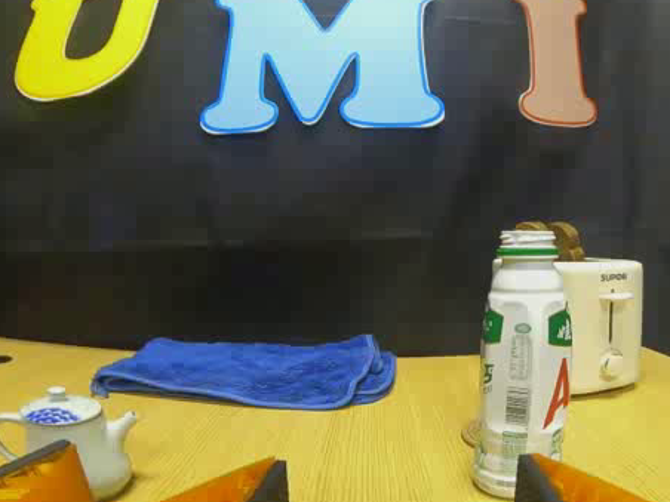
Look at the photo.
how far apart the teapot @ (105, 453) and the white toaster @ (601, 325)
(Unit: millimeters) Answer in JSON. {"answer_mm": 476}
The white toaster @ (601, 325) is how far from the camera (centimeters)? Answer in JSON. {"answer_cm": 43.4}
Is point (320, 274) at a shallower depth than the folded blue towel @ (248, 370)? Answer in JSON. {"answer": false}
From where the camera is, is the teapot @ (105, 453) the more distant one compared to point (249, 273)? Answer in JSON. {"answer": false}
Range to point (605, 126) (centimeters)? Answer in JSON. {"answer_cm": 66.3}
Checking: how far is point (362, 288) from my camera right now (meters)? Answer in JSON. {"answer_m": 0.678}
